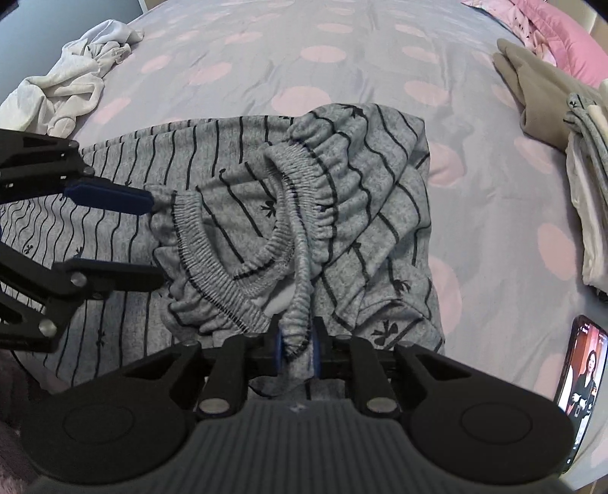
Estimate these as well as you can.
Estimate the distance from the camera to point x=303, y=63. 0.335 meters
what is distance of point x=181, y=93 to the camera 0.323 meters
I'm checking: point x=546, y=261 further than 0.08 meters from the camera? Yes
I'd like the distance from the camera to point x=83, y=290. 0.081 meters
Depth reading at point x=335, y=230? 0.133 meters
